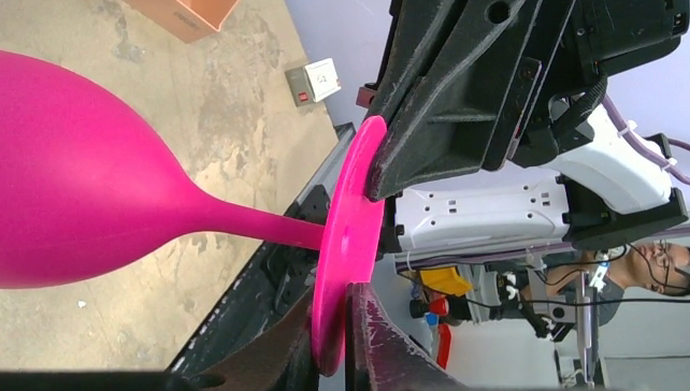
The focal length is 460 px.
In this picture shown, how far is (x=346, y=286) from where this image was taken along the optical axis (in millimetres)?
132

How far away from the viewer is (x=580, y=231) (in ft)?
1.623

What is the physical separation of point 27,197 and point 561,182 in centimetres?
52.5

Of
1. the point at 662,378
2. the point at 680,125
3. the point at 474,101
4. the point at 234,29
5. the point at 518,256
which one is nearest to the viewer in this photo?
the point at 474,101

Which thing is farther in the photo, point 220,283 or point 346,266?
point 220,283

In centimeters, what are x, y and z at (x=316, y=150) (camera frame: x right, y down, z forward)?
(-4.4, -7.0, 73.7)

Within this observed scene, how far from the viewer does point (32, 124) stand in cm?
11.5

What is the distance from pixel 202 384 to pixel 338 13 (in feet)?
2.510

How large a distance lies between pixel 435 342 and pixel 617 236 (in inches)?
27.35

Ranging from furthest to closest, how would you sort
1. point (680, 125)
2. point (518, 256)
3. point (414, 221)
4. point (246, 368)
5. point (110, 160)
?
1. point (518, 256)
2. point (680, 125)
3. point (414, 221)
4. point (110, 160)
5. point (246, 368)

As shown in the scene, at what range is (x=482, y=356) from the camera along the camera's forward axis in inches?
119.36

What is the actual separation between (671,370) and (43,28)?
11.884ft

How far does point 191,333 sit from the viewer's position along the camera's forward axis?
0.440 metres

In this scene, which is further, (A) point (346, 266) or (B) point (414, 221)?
(B) point (414, 221)

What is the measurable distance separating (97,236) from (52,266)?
1.6 cm

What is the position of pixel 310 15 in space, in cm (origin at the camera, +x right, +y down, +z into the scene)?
(-5.6, -29.7, 77.7)

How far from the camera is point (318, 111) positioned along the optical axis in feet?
2.514

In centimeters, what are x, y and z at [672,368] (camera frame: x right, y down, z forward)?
(212.8, 112.6, 282.3)

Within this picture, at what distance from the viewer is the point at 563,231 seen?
499 millimetres

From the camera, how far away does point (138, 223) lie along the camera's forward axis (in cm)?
12.7

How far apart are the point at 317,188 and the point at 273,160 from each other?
101mm

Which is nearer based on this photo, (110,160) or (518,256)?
(110,160)

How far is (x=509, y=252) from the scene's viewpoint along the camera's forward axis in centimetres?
84.2
